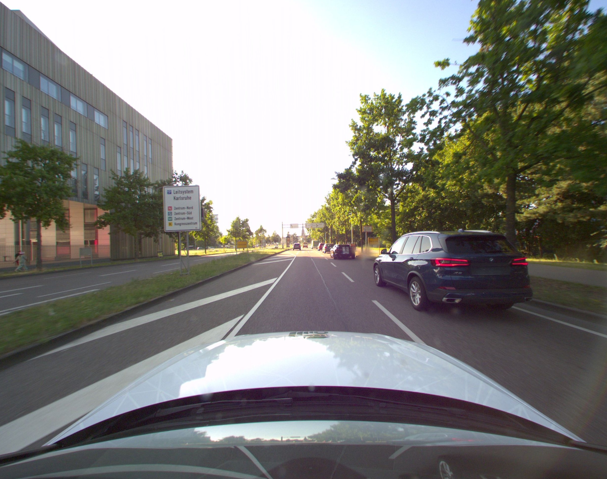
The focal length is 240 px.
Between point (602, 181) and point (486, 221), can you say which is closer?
point (602, 181)

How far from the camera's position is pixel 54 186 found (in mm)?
16491

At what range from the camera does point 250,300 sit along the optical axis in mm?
6526

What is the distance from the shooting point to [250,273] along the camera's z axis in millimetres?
12614

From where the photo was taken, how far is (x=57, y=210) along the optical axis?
17.9m

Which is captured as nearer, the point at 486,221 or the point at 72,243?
the point at 486,221

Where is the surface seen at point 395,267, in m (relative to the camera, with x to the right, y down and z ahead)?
(2.48, 0.75, 6.48)

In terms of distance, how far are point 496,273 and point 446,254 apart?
2.65ft

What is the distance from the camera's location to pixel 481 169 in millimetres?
8181

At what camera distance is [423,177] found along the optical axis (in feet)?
34.2

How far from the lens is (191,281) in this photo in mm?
8882

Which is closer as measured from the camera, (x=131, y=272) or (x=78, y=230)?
(x=131, y=272)

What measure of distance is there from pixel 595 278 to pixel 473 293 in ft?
24.4

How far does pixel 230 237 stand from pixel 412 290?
66.4 metres

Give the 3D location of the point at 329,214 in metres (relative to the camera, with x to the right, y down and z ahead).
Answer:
(4.99, -4.65, 45.43)

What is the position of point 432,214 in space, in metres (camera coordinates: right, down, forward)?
(14.13, -2.73, 26.22)

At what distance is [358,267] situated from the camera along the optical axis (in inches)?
561

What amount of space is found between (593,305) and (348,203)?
2237cm

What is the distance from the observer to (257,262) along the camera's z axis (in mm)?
19310

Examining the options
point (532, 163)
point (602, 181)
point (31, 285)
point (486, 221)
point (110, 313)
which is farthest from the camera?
point (486, 221)

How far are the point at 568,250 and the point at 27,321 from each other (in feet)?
90.1

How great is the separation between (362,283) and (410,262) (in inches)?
135

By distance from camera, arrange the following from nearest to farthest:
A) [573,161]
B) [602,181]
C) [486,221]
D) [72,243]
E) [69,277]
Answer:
[602,181] → [573,161] → [69,277] → [486,221] → [72,243]
